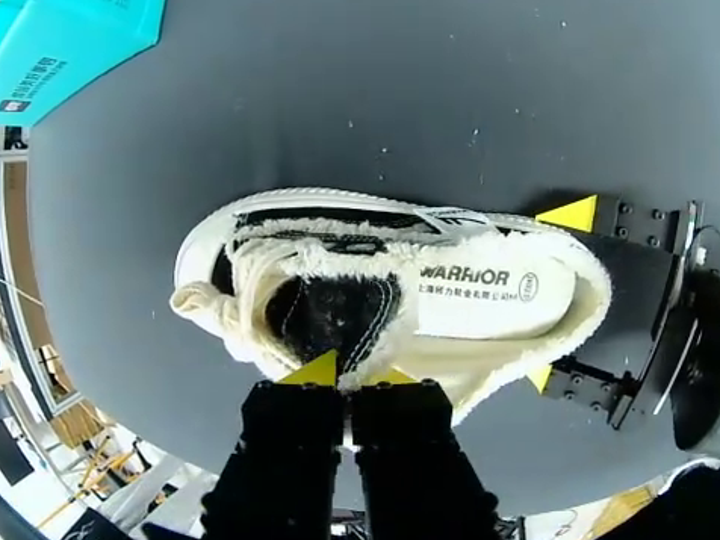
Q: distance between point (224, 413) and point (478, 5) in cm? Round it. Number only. 40
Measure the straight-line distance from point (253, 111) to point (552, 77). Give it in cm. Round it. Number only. 20
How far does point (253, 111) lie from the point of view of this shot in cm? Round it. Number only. 19
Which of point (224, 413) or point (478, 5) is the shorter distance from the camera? point (478, 5)
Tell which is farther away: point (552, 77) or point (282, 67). point (282, 67)
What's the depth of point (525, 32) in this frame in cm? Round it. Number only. 14
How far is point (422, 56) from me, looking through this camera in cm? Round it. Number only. 16
